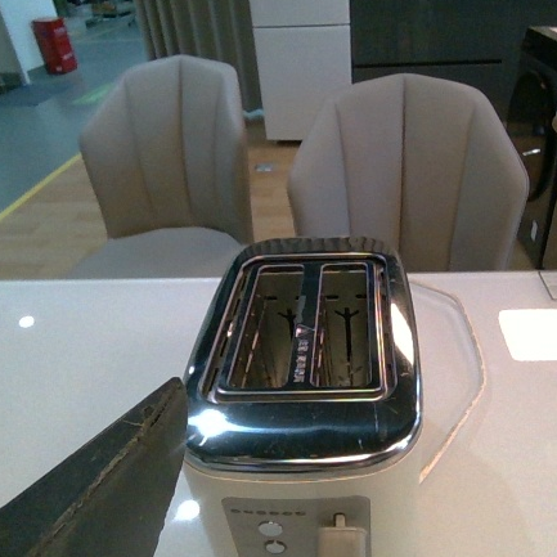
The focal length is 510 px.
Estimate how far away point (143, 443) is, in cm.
8.1
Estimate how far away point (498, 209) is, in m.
1.058
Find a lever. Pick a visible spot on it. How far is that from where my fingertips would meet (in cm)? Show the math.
Where the fingertips would meet: pixel (395, 400), depth ≈ 10.0 cm
Lever: pixel (340, 543), depth ≈ 29.0 cm
Forward = object depth - fingertip depth = 29.0 - 10.0 = 19.0 cm
Right of the fingertips ≈ -1.6 cm
Down from the fingertips ≈ 12.4 cm
Distance = √(forward² + right² + down²) = √(19.0² + (-1.6)² + 12.4²) = 22.7 cm
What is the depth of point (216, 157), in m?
1.379
